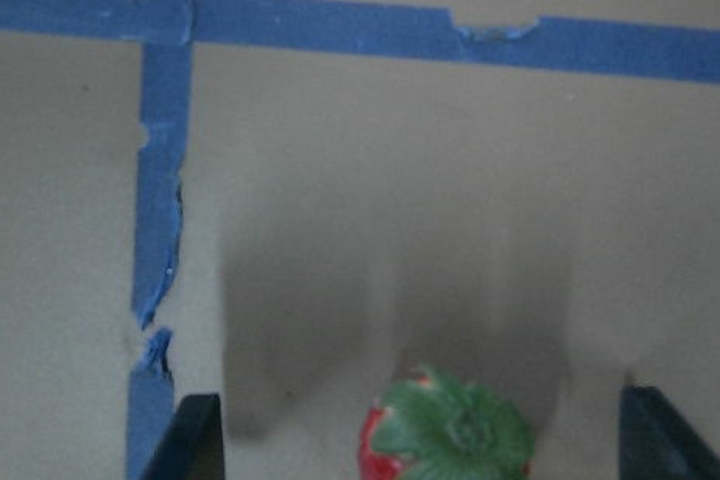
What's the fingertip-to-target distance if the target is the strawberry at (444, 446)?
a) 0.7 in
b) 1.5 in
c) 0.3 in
b
